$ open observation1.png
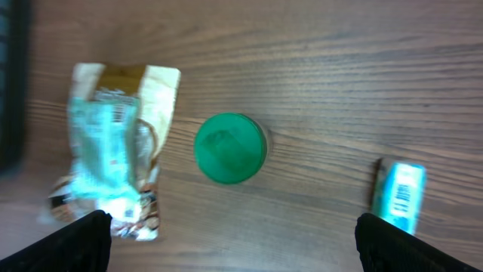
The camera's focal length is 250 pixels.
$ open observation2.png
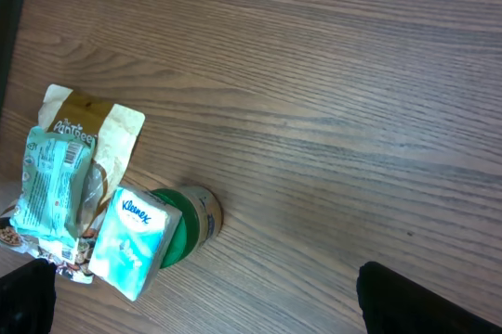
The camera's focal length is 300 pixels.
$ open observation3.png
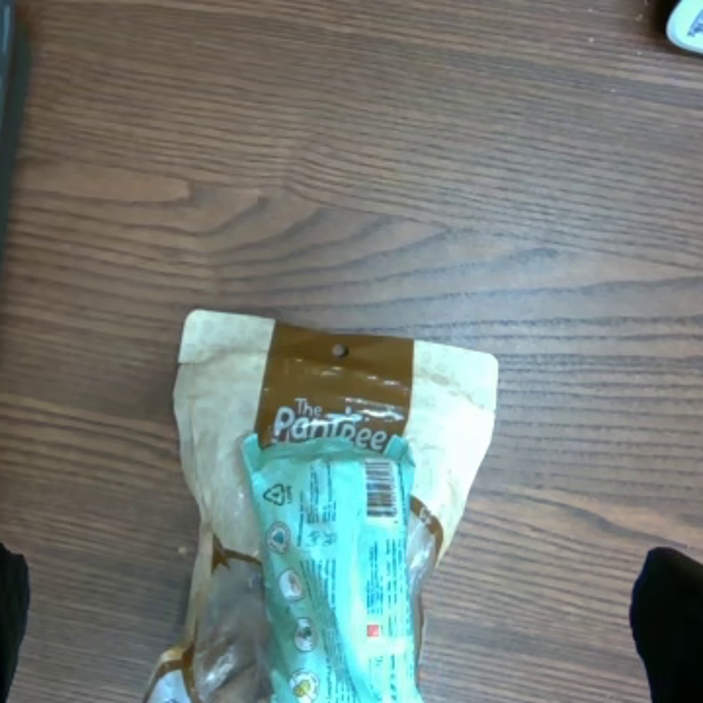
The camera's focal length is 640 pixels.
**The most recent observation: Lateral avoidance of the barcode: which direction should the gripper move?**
left

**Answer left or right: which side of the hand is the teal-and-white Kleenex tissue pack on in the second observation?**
left

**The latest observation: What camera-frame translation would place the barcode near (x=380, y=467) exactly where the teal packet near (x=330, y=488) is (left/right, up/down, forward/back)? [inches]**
left: 0.8, down: 0.3 and back: 0.4

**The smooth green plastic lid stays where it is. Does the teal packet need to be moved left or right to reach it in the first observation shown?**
left

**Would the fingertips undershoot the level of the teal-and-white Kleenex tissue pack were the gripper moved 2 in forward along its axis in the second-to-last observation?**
Yes

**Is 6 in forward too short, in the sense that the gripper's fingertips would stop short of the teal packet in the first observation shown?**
No

